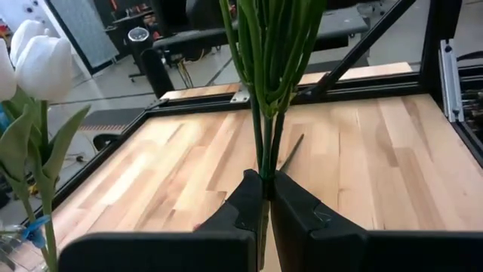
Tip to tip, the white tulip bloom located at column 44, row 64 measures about 0.045 meters.
